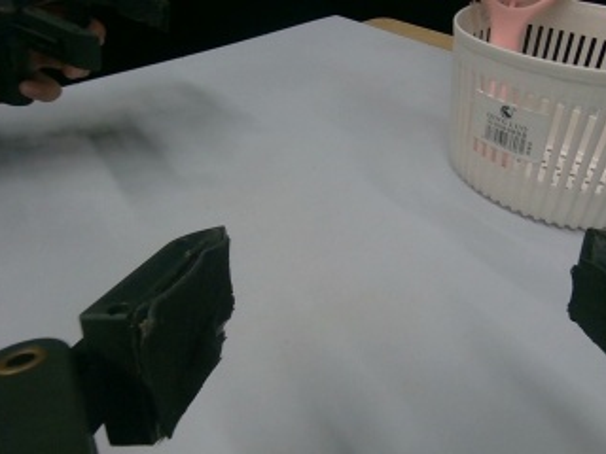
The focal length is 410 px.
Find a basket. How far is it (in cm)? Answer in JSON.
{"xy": [586, 112], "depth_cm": 20.1}
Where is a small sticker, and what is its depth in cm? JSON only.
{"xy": [512, 127], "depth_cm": 23.1}
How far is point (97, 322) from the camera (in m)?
0.059
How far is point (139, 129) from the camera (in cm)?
38.3
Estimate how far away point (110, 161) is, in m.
0.343
